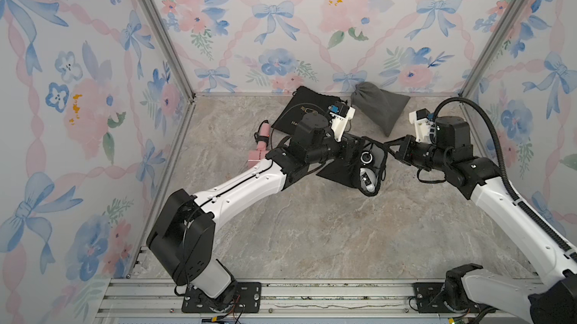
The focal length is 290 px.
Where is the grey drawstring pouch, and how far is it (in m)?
(366, 96), 1.127 m
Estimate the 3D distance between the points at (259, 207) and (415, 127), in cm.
53.6
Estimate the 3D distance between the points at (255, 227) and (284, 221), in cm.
9.0
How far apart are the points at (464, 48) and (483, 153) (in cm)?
40.7
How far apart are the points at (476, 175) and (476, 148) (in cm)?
59.6
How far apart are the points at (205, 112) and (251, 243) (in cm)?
57.0
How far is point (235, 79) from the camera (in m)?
1.209
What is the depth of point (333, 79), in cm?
121.0
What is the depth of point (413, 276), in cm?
79.5
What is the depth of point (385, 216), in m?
0.903
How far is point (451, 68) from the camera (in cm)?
115.8
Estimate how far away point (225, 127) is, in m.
1.120
